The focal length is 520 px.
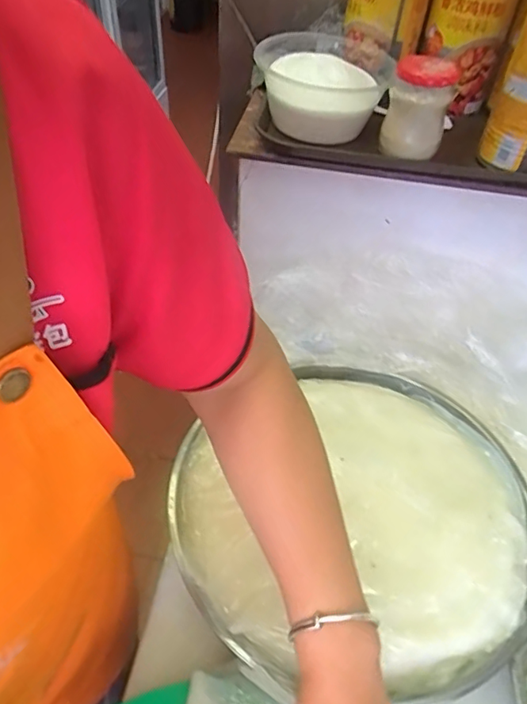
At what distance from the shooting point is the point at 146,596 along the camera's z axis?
2.066 ft

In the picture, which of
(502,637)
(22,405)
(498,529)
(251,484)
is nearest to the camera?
(22,405)

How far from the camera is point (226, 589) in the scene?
527mm

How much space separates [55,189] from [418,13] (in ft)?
1.963

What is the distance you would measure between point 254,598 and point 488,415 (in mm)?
389

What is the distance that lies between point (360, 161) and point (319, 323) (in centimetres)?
21.7

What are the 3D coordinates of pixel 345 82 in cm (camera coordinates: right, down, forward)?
(9.4, -30.7, 60.5)

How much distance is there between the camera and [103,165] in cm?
20.2

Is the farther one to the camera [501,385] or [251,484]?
[501,385]

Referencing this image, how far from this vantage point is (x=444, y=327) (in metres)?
0.716

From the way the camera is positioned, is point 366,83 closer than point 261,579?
No

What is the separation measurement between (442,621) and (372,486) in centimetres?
15.0

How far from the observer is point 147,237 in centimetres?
23.6

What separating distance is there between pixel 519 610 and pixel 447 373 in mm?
293

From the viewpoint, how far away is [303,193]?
0.645 m

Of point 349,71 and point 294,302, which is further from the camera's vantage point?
point 294,302

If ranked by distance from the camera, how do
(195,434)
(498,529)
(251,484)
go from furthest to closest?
(195,434)
(498,529)
(251,484)

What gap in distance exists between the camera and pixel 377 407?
693 millimetres

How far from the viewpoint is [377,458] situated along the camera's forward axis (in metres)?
0.623

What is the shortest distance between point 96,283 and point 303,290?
505 mm

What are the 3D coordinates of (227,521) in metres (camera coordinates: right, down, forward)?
(-0.040, 0.185, 0.566)

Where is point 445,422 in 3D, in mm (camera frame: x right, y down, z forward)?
(240, 93, 692)

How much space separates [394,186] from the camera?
0.624 meters
